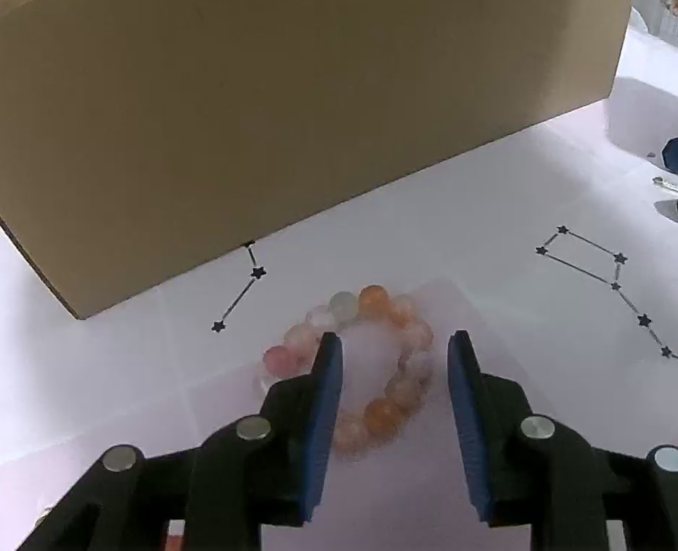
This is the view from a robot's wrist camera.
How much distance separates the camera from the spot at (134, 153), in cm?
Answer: 12 centimetres
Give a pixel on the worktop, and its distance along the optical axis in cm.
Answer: (67, 414), 13 centimetres
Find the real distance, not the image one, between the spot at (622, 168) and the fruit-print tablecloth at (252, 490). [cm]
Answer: no fruit-print tablecloth visible
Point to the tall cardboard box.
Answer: (285, 80)
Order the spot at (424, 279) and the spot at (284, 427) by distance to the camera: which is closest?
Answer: the spot at (284, 427)
